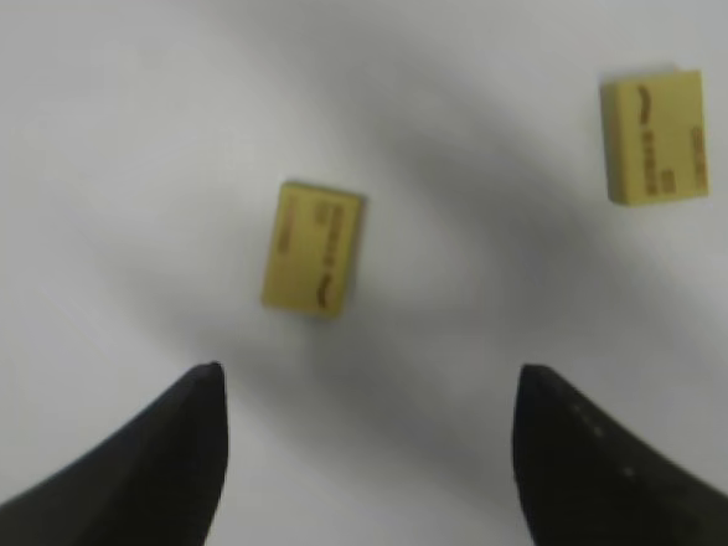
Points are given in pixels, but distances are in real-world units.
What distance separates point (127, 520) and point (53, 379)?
119 millimetres

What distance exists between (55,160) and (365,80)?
87 millimetres

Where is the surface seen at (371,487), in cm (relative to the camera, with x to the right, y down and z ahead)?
(0.2, 6.4, 18.8)

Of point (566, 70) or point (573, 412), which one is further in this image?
point (566, 70)

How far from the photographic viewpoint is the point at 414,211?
0.17m

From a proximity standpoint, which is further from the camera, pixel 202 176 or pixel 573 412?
pixel 202 176

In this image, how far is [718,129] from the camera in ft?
0.55

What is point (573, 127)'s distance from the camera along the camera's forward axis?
0.17 meters

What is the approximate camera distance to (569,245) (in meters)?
0.17

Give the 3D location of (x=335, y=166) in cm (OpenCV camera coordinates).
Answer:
(-0.8, -2.9, 16.7)

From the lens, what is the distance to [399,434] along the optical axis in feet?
0.60

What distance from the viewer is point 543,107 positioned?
6.47 inches

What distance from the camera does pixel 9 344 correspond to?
176 millimetres

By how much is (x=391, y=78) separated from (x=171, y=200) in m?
0.07

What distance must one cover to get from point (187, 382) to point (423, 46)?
0.11 meters

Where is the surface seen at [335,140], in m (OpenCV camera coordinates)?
(-0.008, -0.036, 0.165)

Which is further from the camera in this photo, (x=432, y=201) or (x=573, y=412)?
(x=432, y=201)

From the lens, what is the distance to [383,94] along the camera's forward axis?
0.534ft

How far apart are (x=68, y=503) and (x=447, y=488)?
13.4cm

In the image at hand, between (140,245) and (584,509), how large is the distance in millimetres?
131

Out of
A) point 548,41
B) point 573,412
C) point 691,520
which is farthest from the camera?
point 548,41

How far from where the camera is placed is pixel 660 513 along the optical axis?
73 mm

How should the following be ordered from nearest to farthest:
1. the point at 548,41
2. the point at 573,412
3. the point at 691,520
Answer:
the point at 691,520
the point at 573,412
the point at 548,41
